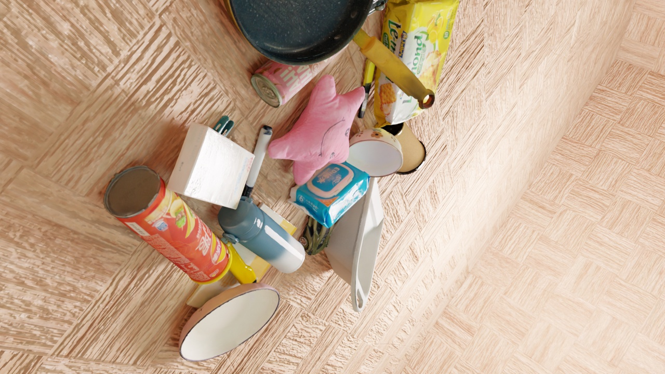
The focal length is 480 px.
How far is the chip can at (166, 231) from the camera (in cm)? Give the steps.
Edges: (113, 177), (228, 269)
Real size parallel to the image plane ~ 19.4 cm
Size in pixels = sqrt((228 - 113)**2 + (269 - 177)**2) = 147 px
Distance = focal length * real size / size in pixels = 480 * 19.4 / 147 = 63.3 cm
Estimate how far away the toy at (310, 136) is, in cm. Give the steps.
Edges: (364, 88), (293, 179)
Real size parallel to the image plane ~ 18.8 cm
Size in pixels = sqrt((364 - 293)**2 + (179 - 88)**2) = 115 px
Distance = focal length * real size / size in pixels = 480 * 18.8 / 115 = 78.5 cm
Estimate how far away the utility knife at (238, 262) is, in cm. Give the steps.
Edges: (221, 238), (256, 282)
Real size parallel to the image plane ~ 9.4 cm
Size in pixels = sqrt((256 - 221)**2 + (282 - 238)**2) = 56 px
Distance = focal length * real size / size in pixels = 480 * 9.4 / 56 = 80.6 cm
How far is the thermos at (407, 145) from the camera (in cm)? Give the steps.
Edges: (398, 123), (414, 171)
Real size parallel to the image plane ~ 10.8 cm
Size in pixels = sqrt((414 - 398)**2 + (171 - 123)**2) = 51 px
Distance = focal length * real size / size in pixels = 480 * 10.8 / 51 = 101.6 cm
